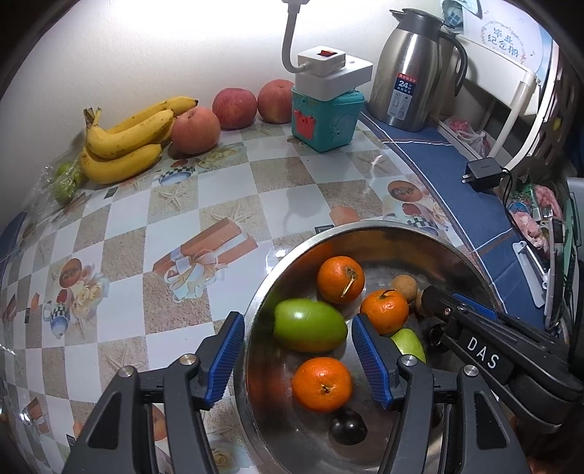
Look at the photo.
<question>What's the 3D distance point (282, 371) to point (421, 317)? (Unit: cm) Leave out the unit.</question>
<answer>13.1</answer>
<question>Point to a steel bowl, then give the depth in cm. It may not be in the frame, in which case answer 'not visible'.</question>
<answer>(383, 227), 18.3 centimetres</answer>
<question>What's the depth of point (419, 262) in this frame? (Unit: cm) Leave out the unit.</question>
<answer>19.1</answer>
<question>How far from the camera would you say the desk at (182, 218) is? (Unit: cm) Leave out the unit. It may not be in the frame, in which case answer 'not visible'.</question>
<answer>21.6</answer>
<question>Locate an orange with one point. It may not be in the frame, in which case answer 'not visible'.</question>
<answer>(321, 384)</answer>
